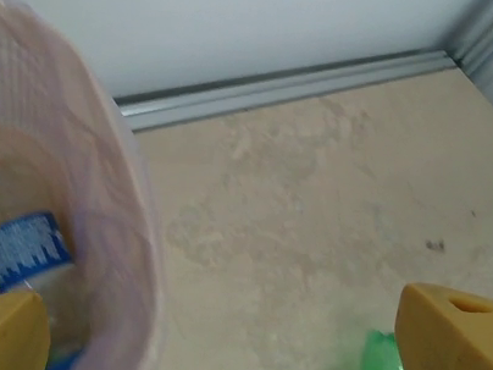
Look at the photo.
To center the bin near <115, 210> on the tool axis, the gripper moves 4.8 cm to the left and 5.9 cm down.
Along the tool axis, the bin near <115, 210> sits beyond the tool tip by 11.6 cm.
